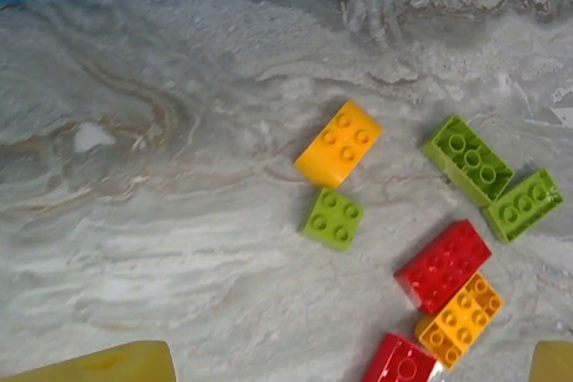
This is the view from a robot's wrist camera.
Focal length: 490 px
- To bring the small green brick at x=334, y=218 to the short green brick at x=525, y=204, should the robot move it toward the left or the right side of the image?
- right
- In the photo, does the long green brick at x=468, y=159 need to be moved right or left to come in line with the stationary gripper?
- left
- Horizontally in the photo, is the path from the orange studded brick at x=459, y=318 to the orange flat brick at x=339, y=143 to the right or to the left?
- left
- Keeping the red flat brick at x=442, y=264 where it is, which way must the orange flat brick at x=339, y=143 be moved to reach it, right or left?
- right
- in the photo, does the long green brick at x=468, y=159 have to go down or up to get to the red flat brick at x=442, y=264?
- down
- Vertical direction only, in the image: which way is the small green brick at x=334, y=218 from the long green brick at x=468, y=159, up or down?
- down
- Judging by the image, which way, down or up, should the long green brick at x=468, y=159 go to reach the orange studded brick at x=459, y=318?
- down
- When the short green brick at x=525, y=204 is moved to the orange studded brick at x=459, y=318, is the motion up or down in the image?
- down
